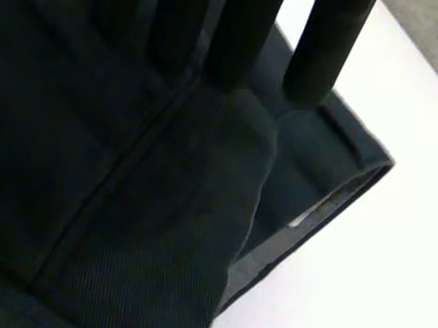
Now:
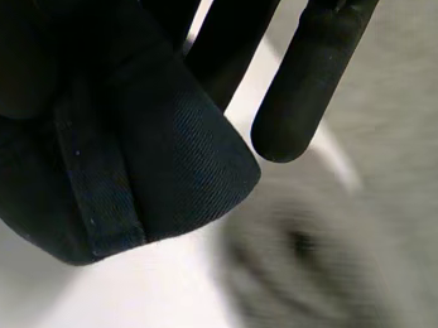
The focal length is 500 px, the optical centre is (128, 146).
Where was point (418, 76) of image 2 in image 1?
out of view
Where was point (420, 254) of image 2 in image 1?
out of view
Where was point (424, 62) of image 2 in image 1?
out of view
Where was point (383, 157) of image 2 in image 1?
out of view
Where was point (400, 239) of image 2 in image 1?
out of view
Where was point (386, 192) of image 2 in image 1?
out of view
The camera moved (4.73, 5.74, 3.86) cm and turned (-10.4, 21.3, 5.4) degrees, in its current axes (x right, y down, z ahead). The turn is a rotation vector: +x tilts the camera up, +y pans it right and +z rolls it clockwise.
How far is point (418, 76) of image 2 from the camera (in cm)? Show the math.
In image 1: out of view, so can't triangulate
Depth by eye ≈ 59.1 cm
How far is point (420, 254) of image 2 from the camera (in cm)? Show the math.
In image 1: out of view, so can't triangulate
Depth by eye ≈ 67.5 cm
